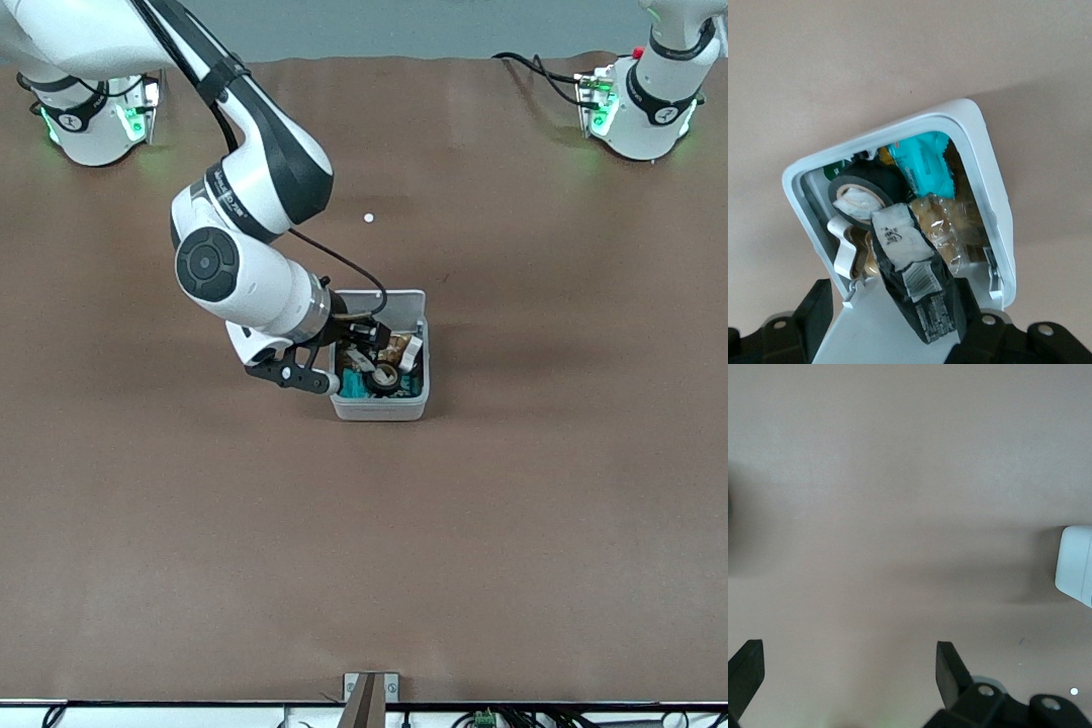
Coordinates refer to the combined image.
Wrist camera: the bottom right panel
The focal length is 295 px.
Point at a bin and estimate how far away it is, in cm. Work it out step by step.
Location: (1077, 563)
Edge pixels: (1081, 525), (1081, 602)
Span in pixels = 602 - 525 = 77 px
True span ~ 14.8 cm
Distance = focal length * true span / span in pixels = 295 * 14.8 / 77 = 56.7 cm
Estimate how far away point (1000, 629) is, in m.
0.656
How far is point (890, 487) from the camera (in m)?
0.599
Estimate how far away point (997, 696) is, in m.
0.101
